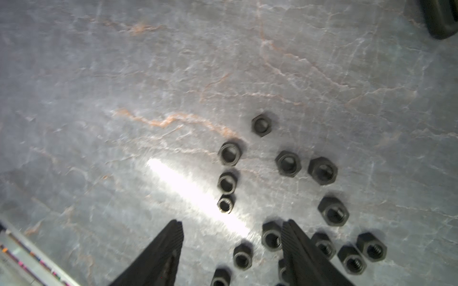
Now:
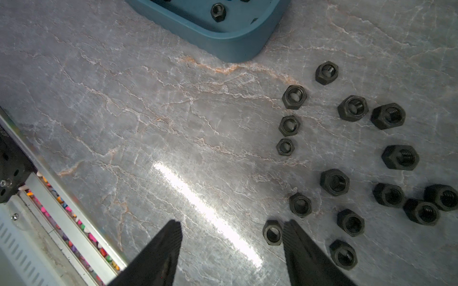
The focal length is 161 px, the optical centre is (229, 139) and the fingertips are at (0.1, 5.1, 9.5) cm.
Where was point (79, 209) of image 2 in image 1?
[52, 263]
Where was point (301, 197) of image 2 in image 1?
[241, 253]
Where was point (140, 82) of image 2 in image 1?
[80, 138]
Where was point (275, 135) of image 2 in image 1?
[216, 190]
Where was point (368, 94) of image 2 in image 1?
[306, 144]
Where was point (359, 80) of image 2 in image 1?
[296, 129]
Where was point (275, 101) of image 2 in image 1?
[214, 155]
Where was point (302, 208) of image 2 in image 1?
[243, 263]
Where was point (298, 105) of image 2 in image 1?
[233, 163]
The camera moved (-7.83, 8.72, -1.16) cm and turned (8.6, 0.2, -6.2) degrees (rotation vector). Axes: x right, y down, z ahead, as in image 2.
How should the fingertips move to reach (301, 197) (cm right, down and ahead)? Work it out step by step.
Match in image 1: (241, 253)
Lens distortion: small
Corrected for the turn = (241, 253) rotated by (-8.6, -0.2, 6.2) degrees = (227, 295)
Parallax in y = 295 − 197 = 98 px
Pixels from centre = 295 − 139 = 156 px
Depth = (focal length × move down − pixels from centre × move ahead) / parallax = (161 × 8.72 − 156 × (-1.16)) / 98 = (1403.92 − (-180.96)) / 98 = 1584.88 / 98 = 16.2 cm
Right of the camera ≈ 7.3 cm
Down from the camera ≈ 5.4 cm
From the fingertips = (right, down, depth) − fingertips = (7.3, 5.4, 16.2) − (0.1, 5.1, 9.5) = (7.2, 0.3, 6.7) cm
Is that point where the fingertips would close? no
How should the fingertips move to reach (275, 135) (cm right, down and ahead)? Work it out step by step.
Match in image 1: (216, 190)
Lens distortion: small
Corrected for the turn = (216, 190) rotated by (-8.6, -0.2, 6.2) degrees = (207, 216)
Parallax in y = 216 − 135 = 81 px
Pixels from centre = 216 − 139 = 77 px
Depth = (focal length × move down − pixels from centre × move ahead) / parallax = (161 × 8.72 − 77 × (-1.16)) / 81 = (1403.92 − (-89.32)) / 81 = 1493.24 / 81 = 18.4 cm
Right of the camera = (x − centre x) × depth / focal length = (275 − 229) × 18.4 / 161 = 5.3 cm
Down from the camera = (y − centre y) × depth / focal length = (135 − 139) × 18.4 / 161 = -0.5 cm
From the fingertips = (right, down, depth) − fingertips = (5.3, -0.5, 18.4) − (0.1, 5.1, 9.5) = (5.2, -5.6, 8.9) cm
Is that point where the fingertips would close? no
